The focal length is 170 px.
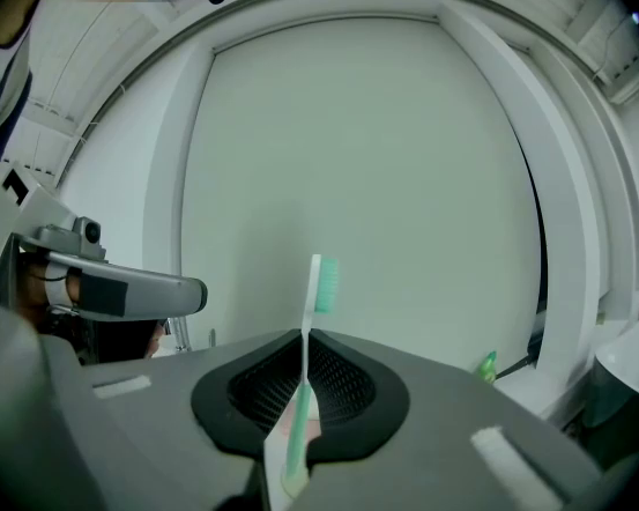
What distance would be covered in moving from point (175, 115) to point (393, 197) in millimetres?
989

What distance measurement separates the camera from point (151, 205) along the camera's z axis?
1.538 ft

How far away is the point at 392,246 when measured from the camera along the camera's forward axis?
1.686 ft

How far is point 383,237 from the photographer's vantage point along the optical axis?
0.516 metres

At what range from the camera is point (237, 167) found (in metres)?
0.564

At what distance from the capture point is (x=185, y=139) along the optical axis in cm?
58.8

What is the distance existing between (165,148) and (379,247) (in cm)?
91.3

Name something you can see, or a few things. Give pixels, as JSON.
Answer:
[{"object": "toothbrush", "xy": [298, 430]}]

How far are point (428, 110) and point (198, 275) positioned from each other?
3.572 feet

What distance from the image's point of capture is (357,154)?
52.3 cm

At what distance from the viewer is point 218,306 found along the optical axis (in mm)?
554

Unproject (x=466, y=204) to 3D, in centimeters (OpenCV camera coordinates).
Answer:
(50.8, -17.2, 49.2)

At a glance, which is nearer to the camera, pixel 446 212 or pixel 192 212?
pixel 446 212

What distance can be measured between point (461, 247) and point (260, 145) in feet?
2.595

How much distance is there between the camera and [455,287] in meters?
0.499

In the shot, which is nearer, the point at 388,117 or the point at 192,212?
the point at 388,117

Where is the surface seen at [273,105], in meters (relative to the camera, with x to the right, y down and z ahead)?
(-0.181, -0.604, 0.556)
